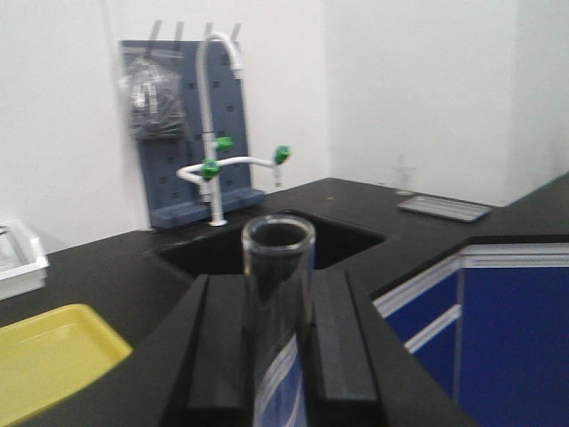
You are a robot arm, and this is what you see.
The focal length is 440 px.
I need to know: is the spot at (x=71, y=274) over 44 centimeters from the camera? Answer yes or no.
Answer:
yes
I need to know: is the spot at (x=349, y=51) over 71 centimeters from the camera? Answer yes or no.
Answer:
yes
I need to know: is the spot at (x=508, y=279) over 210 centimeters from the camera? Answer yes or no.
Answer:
no
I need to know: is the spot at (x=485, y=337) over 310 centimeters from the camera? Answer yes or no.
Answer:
no
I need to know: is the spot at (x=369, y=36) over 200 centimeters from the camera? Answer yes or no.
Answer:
no
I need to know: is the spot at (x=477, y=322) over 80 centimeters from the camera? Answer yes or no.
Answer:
yes
